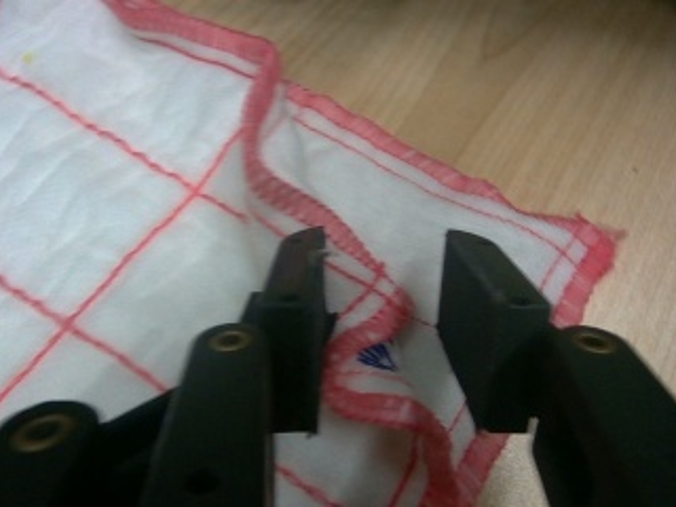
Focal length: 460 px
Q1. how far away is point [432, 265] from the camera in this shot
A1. 4.7 inches

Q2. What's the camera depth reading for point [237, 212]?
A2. 5.1 inches

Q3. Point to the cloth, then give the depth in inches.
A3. [379, 355], 4.2 inches

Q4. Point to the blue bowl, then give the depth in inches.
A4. This image doesn't seem to have a blue bowl in it.

